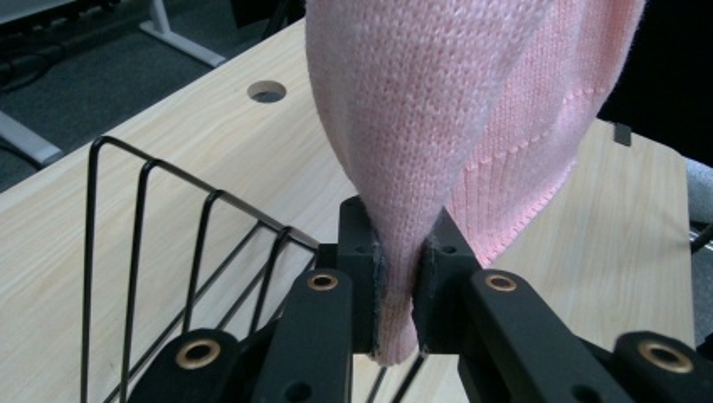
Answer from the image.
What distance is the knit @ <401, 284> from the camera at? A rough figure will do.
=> Estimated at 4 in.
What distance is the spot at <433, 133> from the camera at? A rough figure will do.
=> Estimated at 3 in.
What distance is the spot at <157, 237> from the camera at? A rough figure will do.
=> Estimated at 13 in.
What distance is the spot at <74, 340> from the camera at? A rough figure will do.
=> Estimated at 11 in.
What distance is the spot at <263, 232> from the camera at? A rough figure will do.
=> Estimated at 13 in.
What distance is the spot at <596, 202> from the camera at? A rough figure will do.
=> Estimated at 16 in.
